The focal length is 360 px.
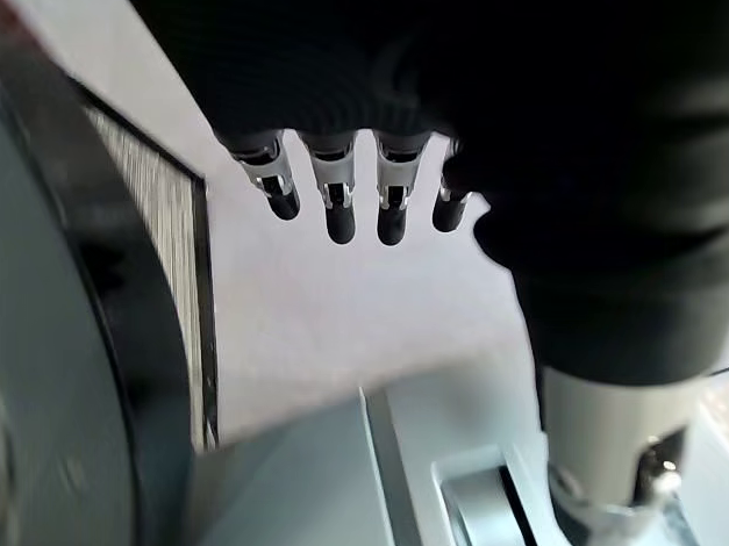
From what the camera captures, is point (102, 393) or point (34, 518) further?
point (34, 518)

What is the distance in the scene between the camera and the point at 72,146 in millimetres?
115

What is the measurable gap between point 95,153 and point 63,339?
0.065 m

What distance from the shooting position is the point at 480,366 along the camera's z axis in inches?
7.92

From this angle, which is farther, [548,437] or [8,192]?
[8,192]

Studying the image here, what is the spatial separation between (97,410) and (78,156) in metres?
0.089

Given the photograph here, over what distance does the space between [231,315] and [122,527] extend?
2.432 ft

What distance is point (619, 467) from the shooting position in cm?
7.4

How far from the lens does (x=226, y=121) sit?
3.34 inches

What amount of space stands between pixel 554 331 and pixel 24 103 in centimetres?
14.4

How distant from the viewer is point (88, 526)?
0.474 ft

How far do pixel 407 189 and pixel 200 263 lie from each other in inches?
34.49

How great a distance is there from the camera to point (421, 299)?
748 millimetres

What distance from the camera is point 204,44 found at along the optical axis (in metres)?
0.067

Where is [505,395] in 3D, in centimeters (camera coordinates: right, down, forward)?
(7.6, 6.6, 19.0)

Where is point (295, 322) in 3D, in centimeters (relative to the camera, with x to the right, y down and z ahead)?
(-15.1, 11.0, 79.9)

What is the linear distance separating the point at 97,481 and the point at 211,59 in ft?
0.525

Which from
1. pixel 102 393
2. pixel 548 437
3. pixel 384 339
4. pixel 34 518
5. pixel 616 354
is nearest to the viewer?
pixel 616 354

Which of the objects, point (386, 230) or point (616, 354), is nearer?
point (616, 354)

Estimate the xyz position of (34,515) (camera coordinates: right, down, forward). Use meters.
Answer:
(-0.145, 0.106, 0.154)

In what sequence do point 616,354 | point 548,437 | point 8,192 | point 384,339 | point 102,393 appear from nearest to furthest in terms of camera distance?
point 616,354 → point 548,437 → point 8,192 → point 102,393 → point 384,339

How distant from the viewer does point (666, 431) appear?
6.8 cm

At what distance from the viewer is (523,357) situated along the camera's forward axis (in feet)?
0.646
